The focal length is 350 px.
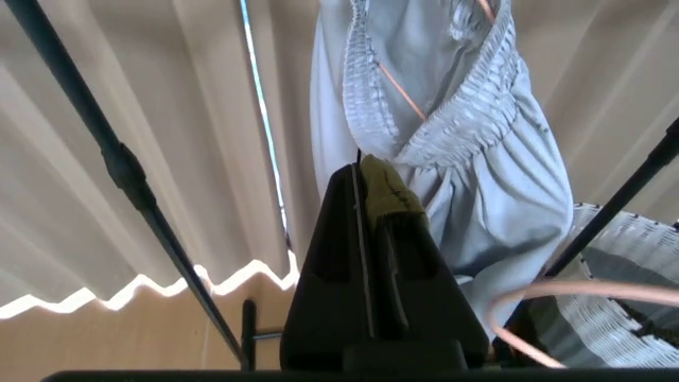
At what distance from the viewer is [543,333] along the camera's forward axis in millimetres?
891

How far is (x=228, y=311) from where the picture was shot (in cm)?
119.4

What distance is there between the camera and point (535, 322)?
3.046 ft

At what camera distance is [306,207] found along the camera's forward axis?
0.935 m
